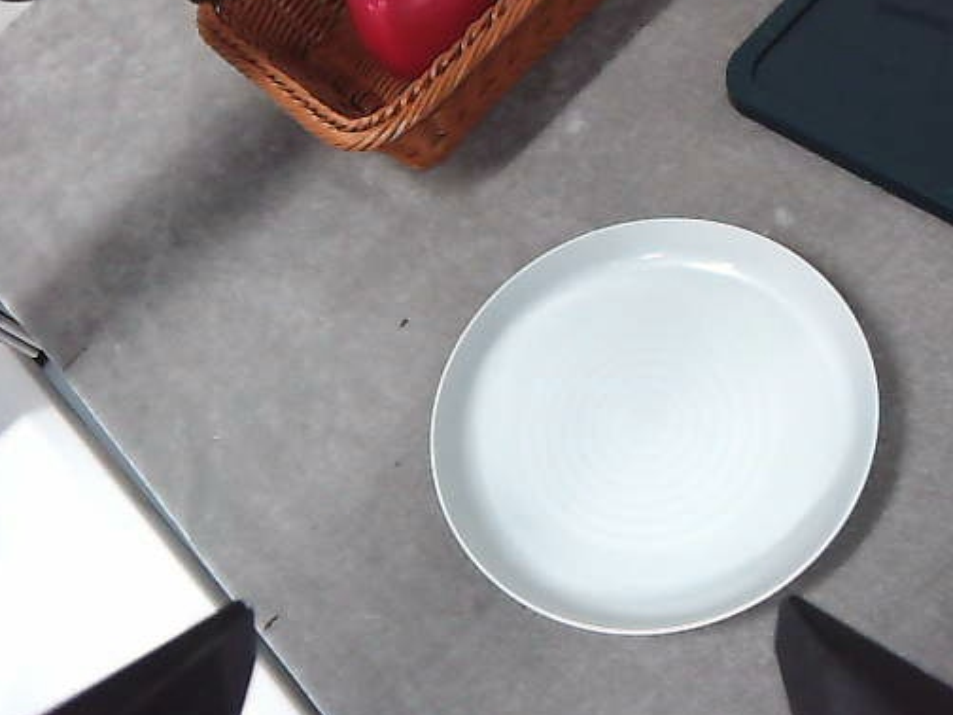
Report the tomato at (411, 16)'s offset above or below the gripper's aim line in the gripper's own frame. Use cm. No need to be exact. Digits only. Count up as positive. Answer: 11
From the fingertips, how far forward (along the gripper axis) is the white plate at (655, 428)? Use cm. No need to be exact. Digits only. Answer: 23
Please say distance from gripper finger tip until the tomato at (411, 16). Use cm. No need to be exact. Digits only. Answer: 40
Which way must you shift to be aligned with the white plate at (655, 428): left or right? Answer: right
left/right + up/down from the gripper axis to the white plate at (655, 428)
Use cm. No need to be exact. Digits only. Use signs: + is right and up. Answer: 6, -6
